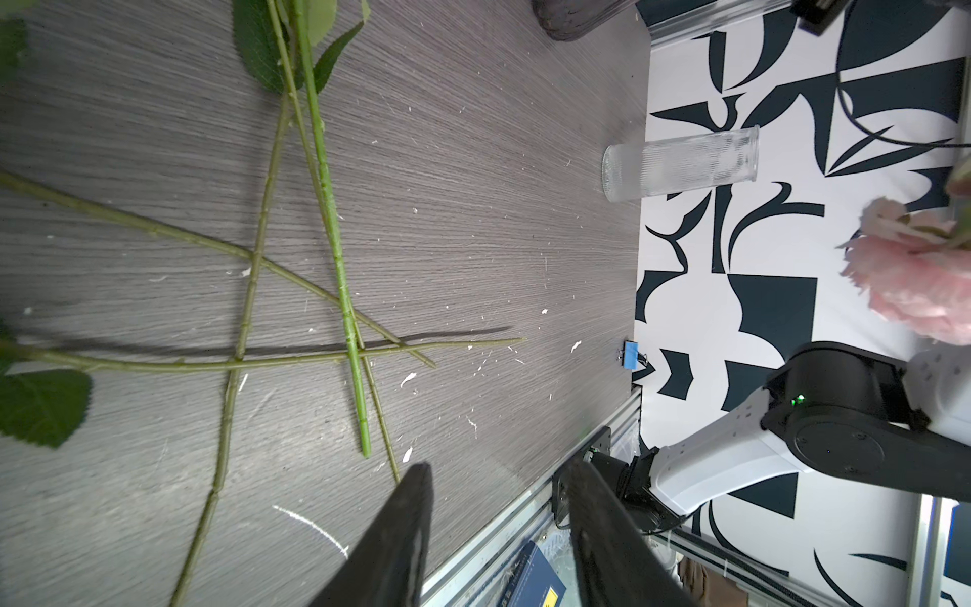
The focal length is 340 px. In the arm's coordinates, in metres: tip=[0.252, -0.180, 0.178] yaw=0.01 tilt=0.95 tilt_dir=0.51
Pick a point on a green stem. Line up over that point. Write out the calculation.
Green stem: pixel (251, 365)
Where the gripper would land: (271, 372)
Gap right in the picture ≈ -0.013 m
Gap up in the picture ≈ 0.009 m
Picture right, in the arm's axes = (cos(yaw), sin(yaw)) = (cos(0.01), sin(0.01)) = (1.000, 0.010)
Picture up, in the arm's axes = (-sin(yaw), cos(yaw)) = (-0.010, 1.000)
Move = gap right × picture right + gap up × picture up = -0.013 × (1.000, 0.010) + 0.009 × (-0.010, 1.000) = (-0.013, 0.009) m
Goal = tip + move = (0.252, -0.180) + (-0.013, 0.009) = (0.239, -0.171) m
Distance to move = √((-0.013)² + 0.009²) = 0.016 m
Lined up already (within 0.02 m)? 0.016 < 0.02, so yes
